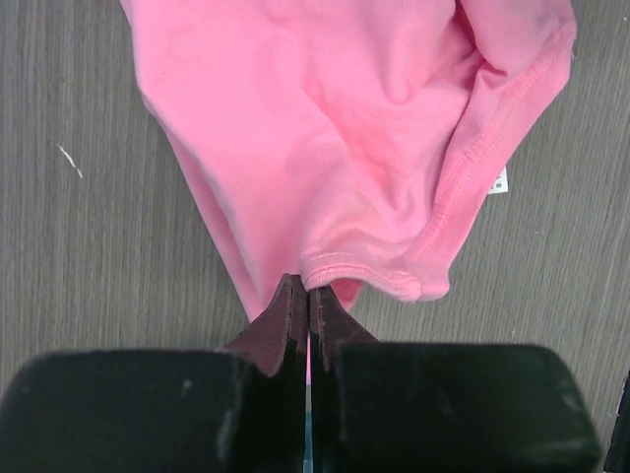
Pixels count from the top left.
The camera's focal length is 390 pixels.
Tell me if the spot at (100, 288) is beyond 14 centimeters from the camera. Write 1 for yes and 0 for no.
1

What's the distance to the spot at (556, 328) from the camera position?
24.9 centimeters, roughly.

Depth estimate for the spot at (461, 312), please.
Roughly 24.7 centimeters.

